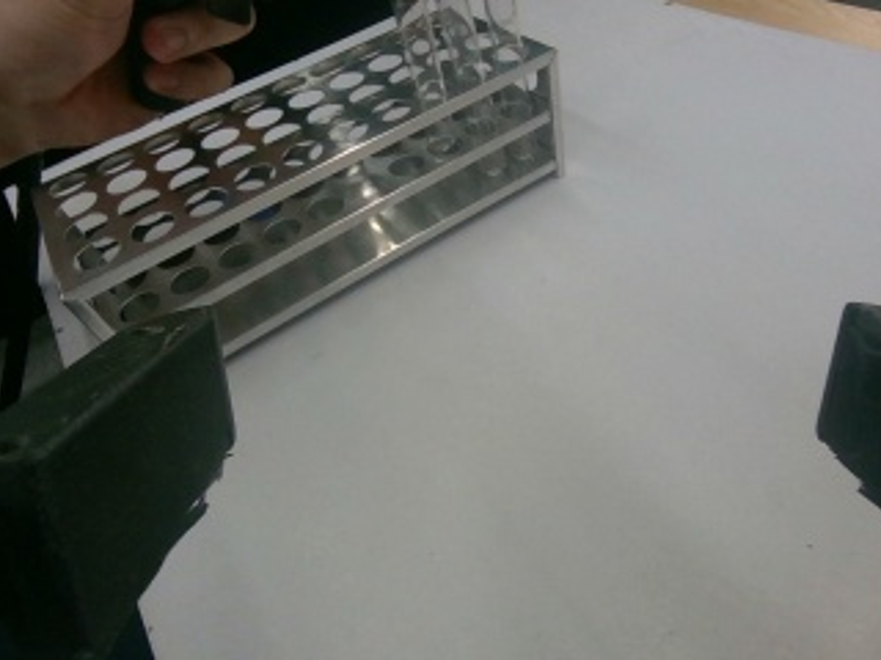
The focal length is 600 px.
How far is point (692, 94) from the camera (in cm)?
37.8
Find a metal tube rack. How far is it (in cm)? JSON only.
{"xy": [240, 213], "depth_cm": 24.7}
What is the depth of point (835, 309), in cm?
24.9
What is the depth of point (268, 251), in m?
0.270
